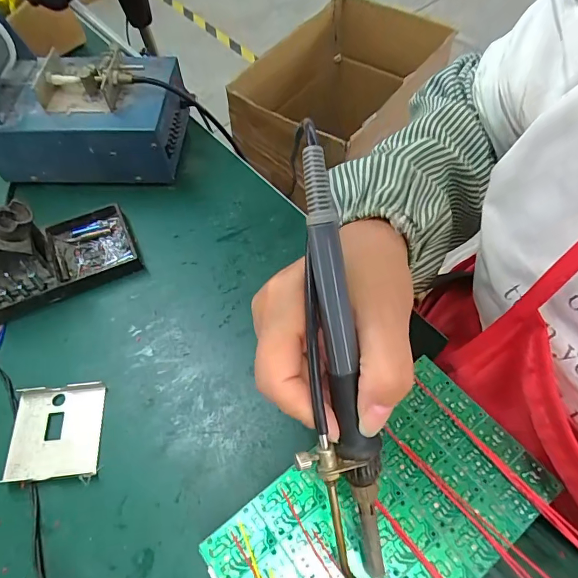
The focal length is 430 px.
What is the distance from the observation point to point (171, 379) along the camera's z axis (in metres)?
0.336

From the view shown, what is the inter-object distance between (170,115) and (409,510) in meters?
0.407

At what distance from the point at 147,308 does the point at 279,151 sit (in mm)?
604

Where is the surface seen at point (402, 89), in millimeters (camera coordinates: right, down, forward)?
(203, -358, 786)

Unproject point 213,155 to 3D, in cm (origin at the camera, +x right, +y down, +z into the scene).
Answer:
(-8.5, -14.8, 48.2)

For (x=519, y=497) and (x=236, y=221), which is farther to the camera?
(x=236, y=221)

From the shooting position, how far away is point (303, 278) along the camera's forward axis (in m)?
0.189

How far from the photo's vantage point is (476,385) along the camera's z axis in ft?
0.887

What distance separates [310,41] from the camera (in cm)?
97.0

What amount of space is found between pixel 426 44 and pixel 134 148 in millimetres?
969

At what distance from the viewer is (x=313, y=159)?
0.180m

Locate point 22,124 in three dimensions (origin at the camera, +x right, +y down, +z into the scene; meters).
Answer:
(-0.255, -0.157, 0.411)

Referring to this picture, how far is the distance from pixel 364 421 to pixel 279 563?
104mm

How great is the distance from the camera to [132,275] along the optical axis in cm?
39.0

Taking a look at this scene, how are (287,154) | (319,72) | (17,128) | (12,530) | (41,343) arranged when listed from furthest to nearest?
(319,72), (287,154), (17,128), (41,343), (12,530)

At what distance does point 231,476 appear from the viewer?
0.296 m

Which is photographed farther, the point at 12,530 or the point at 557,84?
the point at 12,530

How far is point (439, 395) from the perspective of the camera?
10.46 inches

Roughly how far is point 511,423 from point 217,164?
0.374m

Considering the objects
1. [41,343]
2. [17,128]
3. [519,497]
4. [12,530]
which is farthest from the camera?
[17,128]

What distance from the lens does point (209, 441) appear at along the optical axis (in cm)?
30.8

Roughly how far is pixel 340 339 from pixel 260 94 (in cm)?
86.2

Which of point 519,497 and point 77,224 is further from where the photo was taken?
point 77,224
